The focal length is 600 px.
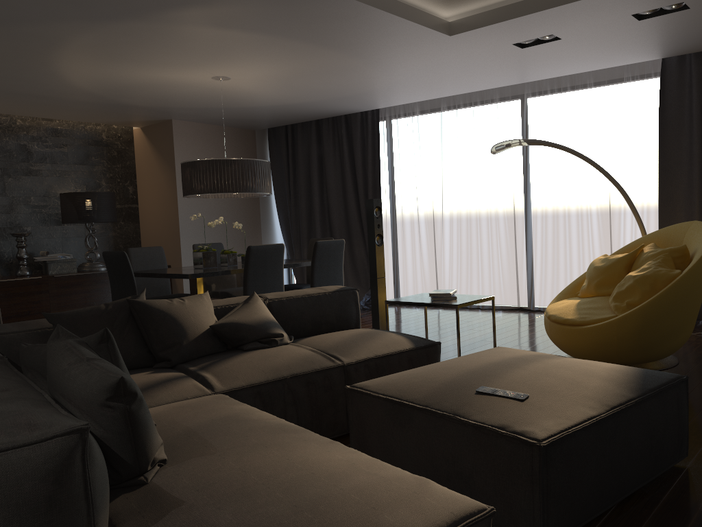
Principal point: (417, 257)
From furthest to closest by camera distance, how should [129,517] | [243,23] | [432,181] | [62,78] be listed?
[432,181], [62,78], [243,23], [129,517]

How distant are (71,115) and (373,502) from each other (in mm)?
7120

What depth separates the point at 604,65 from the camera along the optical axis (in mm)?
5764

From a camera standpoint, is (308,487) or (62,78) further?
(62,78)

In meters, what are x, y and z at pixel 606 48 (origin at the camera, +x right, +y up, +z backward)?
(1.62, 1.79, -5.17)

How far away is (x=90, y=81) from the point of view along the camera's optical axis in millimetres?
5491

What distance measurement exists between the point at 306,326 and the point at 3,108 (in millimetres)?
4989

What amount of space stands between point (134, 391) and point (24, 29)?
3.68 m

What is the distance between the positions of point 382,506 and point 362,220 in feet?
21.9

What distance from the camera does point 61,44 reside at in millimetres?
4430

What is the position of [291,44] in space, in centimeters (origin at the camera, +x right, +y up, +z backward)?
(-98, 165, -468)

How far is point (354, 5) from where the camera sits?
12.8ft

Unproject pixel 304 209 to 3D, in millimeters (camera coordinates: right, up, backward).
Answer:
(-1580, 667, -8413)

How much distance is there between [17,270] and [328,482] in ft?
21.9

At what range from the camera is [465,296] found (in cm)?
415

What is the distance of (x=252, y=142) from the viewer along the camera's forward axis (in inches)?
336

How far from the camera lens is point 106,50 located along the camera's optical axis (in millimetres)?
4607

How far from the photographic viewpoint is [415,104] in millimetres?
7612

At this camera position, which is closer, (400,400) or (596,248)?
(400,400)

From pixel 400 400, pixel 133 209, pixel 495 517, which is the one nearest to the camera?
pixel 495 517

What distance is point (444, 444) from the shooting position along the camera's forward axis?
216 centimetres

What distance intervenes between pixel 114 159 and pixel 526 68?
545 centimetres
